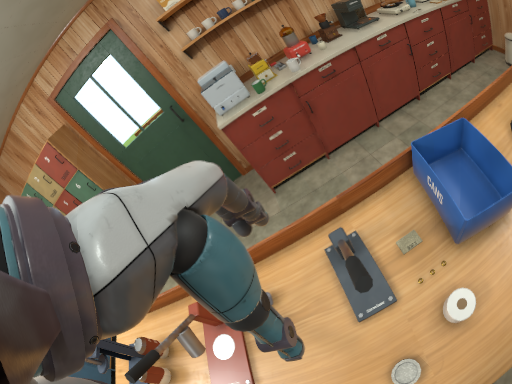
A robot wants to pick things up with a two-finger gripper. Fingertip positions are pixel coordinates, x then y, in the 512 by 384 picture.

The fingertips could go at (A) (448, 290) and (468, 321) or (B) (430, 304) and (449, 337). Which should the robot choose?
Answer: A

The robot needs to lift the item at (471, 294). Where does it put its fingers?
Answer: [[449, 290], [466, 323]]

